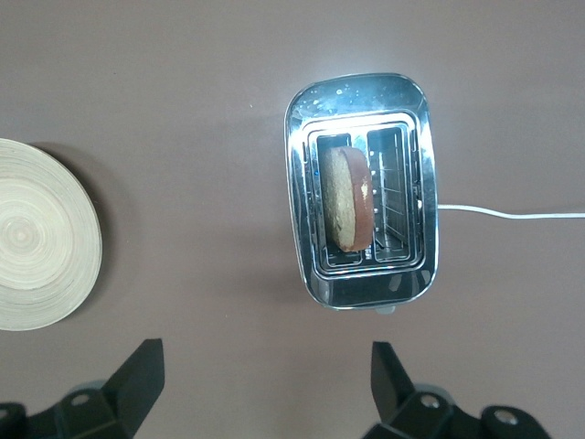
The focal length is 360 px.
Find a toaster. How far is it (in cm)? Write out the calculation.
Location: (370, 113)
Edge pixels: (354, 75), (370, 307)
Size in pixels = sqrt((370 - 354)^2 + (307 - 75)^2) = 233 px
Actual size: about 24.6 cm
Distance = focal length * actual size / size in pixels = 360 * 24.6 / 233 = 38.0 cm
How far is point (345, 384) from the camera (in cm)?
60.0
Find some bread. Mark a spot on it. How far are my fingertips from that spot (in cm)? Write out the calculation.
Where the fingertips would meet: at (271, 349), depth: about 16.4 cm
Bread: at (345, 176), depth: about 33.3 cm
Ahead = object depth - fingertip depth = 33.3 - 16.4 = 16.9 cm
Right of the fingertips: about 5.9 cm
Down from the fingertips: about -10.2 cm
Total distance = sqrt(ahead^2 + right^2 + down^2) = sqrt(16.9^2 + 5.9^2 + (-10.2)^2) = 20.6 cm
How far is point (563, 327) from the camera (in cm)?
57.4
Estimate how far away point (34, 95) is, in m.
0.546
